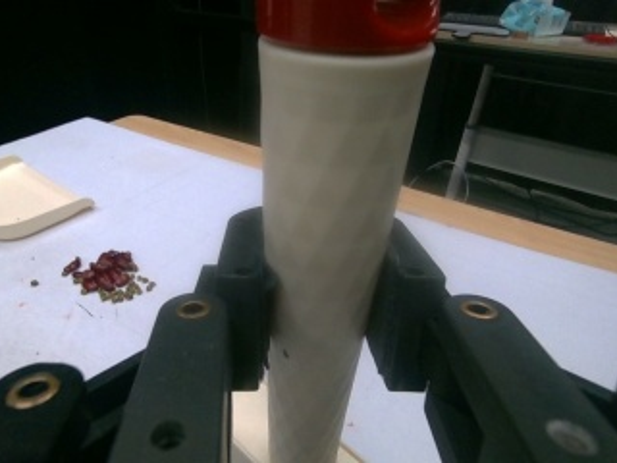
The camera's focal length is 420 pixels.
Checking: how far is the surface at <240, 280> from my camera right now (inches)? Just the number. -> 3.0
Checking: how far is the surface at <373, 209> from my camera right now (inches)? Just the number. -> 2.8
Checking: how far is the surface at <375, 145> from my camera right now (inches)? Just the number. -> 2.5
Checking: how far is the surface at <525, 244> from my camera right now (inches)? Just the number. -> 18.4
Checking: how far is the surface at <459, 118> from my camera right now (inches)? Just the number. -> 63.9
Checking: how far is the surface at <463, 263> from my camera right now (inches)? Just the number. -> 15.8
